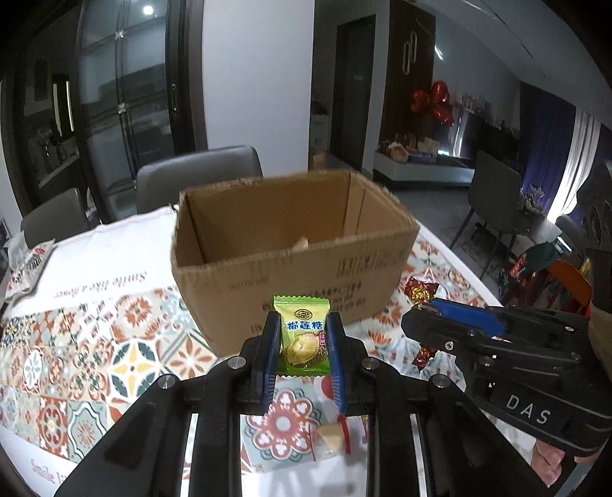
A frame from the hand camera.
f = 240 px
Q1. Measure the straight-line distance from the spot at pixel 218,141 to the spot at pixel 317,403. (Unit: centimeters) Digits only.
A1. 128.4

Q2. quick check: the spot at pixel 317,403 or the spot at pixel 227,177 closer to cam?
A2. spot at pixel 317,403

Q3. What's the distance to the spot at pixel 419,266 from the camera position, in centimeters? Digits only.
A3. 39.1

